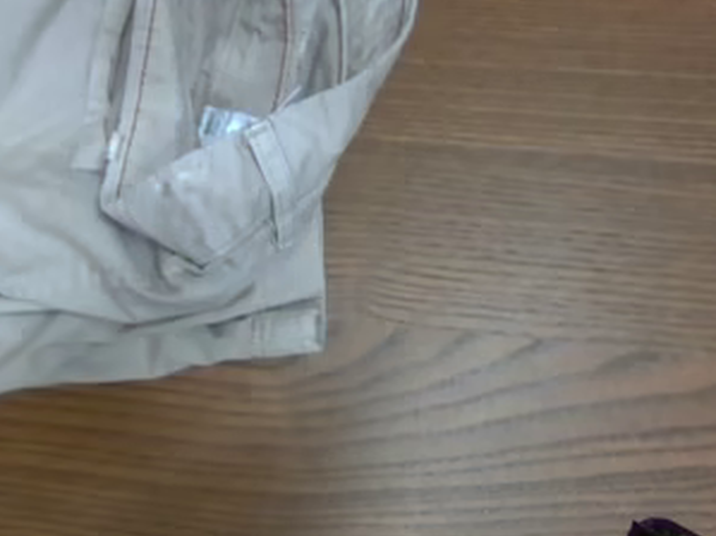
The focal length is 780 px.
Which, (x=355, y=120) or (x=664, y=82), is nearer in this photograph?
(x=355, y=120)

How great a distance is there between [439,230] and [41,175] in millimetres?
186

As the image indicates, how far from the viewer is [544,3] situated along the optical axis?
1.332 feet

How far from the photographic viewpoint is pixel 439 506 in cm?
35.7

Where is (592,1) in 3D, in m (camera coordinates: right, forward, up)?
(0.116, 0.408, 0.134)

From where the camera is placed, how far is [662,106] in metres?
0.401

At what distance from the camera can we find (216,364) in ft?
1.178

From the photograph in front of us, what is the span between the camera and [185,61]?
313mm

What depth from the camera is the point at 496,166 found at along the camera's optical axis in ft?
1.274

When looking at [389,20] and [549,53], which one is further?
[549,53]

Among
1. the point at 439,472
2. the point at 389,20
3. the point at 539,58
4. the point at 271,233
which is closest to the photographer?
the point at 271,233

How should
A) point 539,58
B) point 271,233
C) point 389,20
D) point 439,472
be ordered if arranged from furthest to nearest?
point 539,58, point 439,472, point 389,20, point 271,233

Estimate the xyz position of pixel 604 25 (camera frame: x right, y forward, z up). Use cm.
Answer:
(12.1, 40.6, 12.1)

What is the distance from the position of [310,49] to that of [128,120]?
8.6cm

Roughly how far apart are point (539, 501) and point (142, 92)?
249 millimetres

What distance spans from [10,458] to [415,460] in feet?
0.613

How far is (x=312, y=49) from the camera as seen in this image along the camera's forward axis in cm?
33.6

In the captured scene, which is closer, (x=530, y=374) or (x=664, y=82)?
(x=530, y=374)

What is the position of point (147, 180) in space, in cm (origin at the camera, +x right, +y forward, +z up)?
(-8.1, 29.2, 3.4)

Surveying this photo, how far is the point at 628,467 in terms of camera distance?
36.8cm

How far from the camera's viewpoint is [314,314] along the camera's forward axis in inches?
13.44

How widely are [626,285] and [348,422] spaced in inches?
5.71

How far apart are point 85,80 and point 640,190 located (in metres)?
0.267
